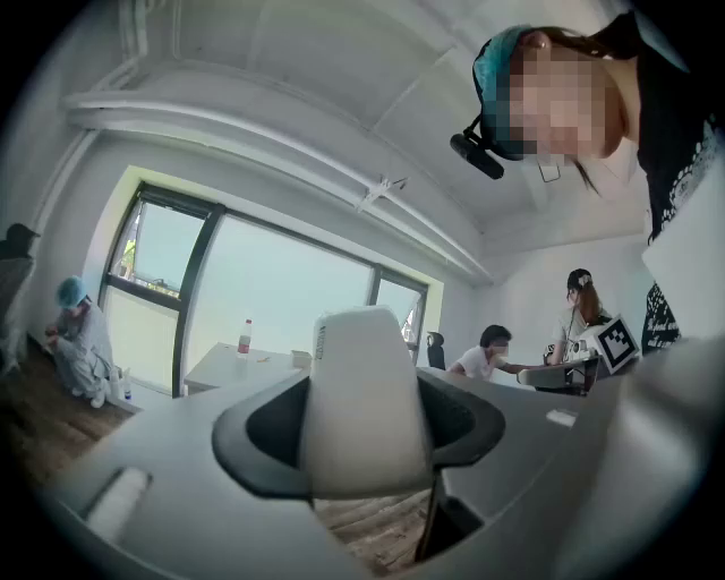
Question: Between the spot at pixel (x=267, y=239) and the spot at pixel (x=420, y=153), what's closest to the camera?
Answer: spot at pixel (x=267, y=239)

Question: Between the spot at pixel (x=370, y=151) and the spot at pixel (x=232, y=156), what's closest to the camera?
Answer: spot at pixel (x=232, y=156)

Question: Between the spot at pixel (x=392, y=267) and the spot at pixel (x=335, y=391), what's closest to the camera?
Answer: spot at pixel (x=335, y=391)

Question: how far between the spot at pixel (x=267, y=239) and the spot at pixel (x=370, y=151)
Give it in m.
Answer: 1.40

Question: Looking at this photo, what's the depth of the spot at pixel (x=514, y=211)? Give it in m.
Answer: 2.16

